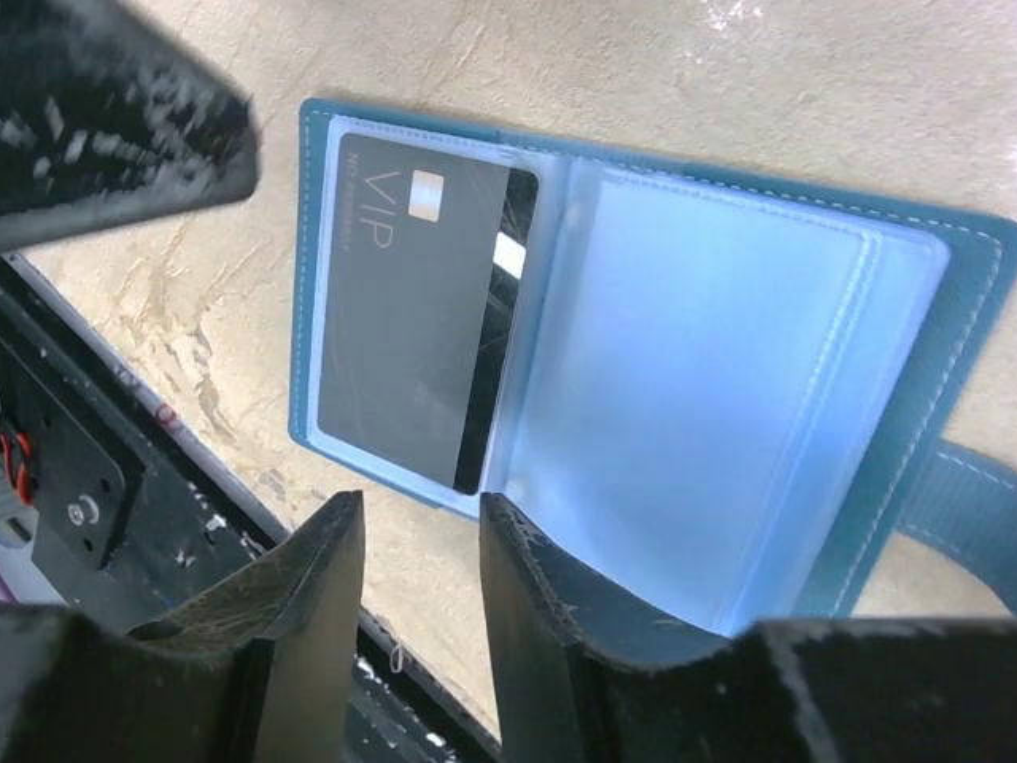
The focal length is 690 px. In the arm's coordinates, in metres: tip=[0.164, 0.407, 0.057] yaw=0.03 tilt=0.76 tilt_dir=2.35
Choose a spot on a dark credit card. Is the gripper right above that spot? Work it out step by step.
Dark credit card: at (409, 302)
Going straight down, the gripper lands at: (497, 459)
Error right in the picture ≈ -0.026 m
Error up in the picture ≈ 0.039 m
Picture right, in the arm's axes = (cos(yaw), sin(yaw)) = (cos(0.03), sin(0.03)) = (1.000, 0.030)
Picture up, in the arm's axes = (-sin(yaw), cos(yaw)) = (-0.030, 1.000)
Move = error right × picture right + error up × picture up = -0.026 × (1.000, 0.030) + 0.039 × (-0.030, 1.000) = (-0.027, 0.038) m
Target = tip + move = (0.164, 0.407) + (-0.027, 0.038) = (0.137, 0.445) m
Distance to move = √((-0.027)² + 0.038²) = 0.047 m
Lined up (within 0.02 m)? 0.047 ≥ 0.02, so no
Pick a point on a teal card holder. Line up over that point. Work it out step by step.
Teal card holder: at (726, 366)
Going straight down, the gripper lands at: (497, 459)
Error right in the picture ≈ 0.053 m
Error up in the picture ≈ 0.032 m
Picture right, in the arm's axes = (cos(yaw), sin(yaw)) = (cos(0.03), sin(0.03)) = (1.000, 0.030)
Picture up, in the arm's axes = (-sin(yaw), cos(yaw)) = (-0.030, 1.000)
Move = error right × picture right + error up × picture up = 0.053 × (1.000, 0.030) + 0.032 × (-0.030, 1.000) = (0.052, 0.034) m
Target = tip + move = (0.164, 0.407) + (0.052, 0.034) = (0.216, 0.441) m
Distance to move = √(0.052² + 0.034²) = 0.062 m
Already lined up (within 0.02 m)? 0.062 ≥ 0.02, so no
